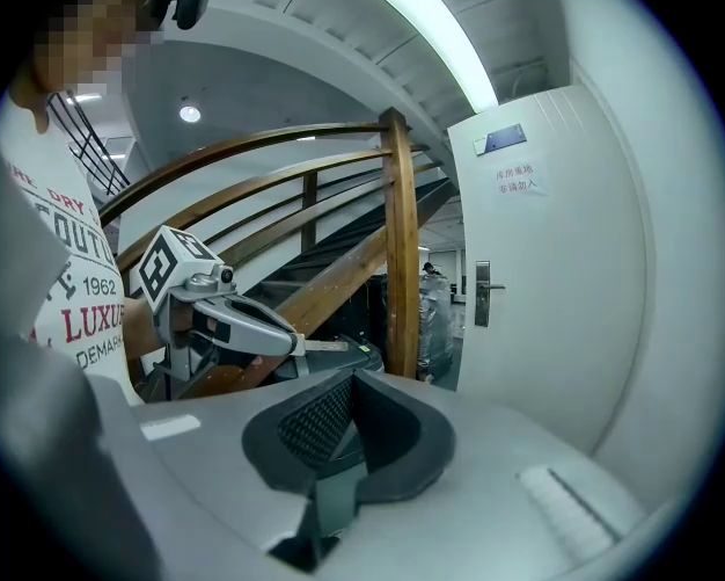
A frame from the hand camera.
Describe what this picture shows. A fisheye view from a gripper shows a person in a printed white T-shirt beside a second gripper device with black-and-white markers, with a wooden-railed staircase and a white door behind.
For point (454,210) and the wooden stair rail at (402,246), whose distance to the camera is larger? point (454,210)
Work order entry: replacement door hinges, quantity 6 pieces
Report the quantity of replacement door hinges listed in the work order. The work order lists 6 pieces.
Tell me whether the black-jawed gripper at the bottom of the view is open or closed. The gripper's jaws look closed, with their tips meeting.
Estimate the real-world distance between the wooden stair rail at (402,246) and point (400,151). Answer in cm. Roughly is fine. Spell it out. sixty-nine centimetres
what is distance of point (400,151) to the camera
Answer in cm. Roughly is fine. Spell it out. one hundred centimetres
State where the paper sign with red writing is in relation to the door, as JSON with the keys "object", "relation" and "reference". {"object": "paper sign with red writing", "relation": "on", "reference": "door"}
